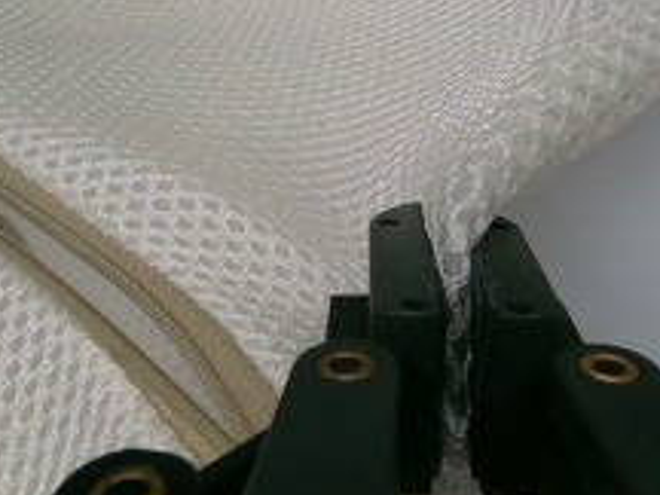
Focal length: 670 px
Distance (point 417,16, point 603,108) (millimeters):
96
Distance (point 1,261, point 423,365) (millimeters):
79
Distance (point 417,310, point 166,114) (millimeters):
105
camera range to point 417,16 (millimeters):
185
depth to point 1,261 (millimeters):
118
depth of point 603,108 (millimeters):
101
